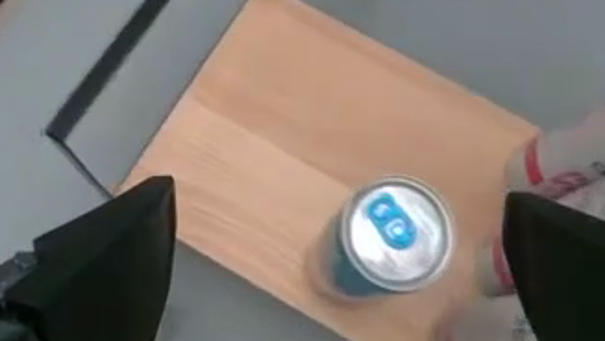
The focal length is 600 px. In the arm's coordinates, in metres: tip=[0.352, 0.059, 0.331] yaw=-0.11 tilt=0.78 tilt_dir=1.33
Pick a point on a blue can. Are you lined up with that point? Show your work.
Blue can: pixel (393, 238)
Spot straight below the gripper: (245, 334)
Error right in the image ≈ 0.055 m
Error up in the image ≈ 0.028 m
Image right, in the arm's axes = (cos(yaw), sin(yaw)) = (cos(-0.11), sin(-0.11)) = (0.994, -0.110)
Image up, in the arm's axes = (-sin(yaw), cos(yaw)) = (0.110, 0.994)
Move = error right × image right + error up × image up = 0.055 × (0.994, -0.110) + 0.028 × (0.110, 0.994) = (0.058, 0.022) m
Target = tip + move = (0.352, 0.059) + (0.058, 0.022) = (0.410, 0.081) m
Length of the move = √(0.058² + 0.022²) = 0.062 m
Lined up (within 0.02 m)? 0.062 ≥ 0.02, so no
